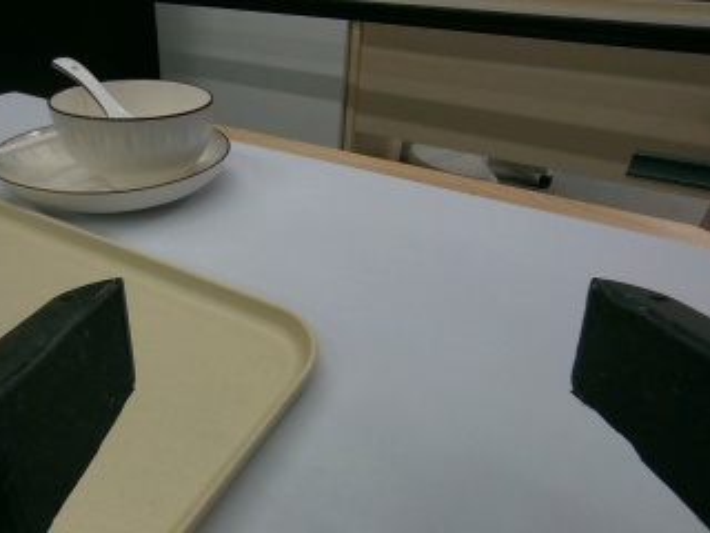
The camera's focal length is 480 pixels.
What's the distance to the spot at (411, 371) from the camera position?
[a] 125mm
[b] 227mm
[b]
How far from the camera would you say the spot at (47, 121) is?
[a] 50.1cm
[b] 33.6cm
[a]
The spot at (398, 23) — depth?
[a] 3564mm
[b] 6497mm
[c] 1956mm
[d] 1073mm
[d]
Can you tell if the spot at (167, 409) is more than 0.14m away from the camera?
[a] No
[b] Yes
[b]
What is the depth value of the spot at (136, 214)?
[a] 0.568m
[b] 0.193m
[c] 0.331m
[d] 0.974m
[c]
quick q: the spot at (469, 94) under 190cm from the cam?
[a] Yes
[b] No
[a]
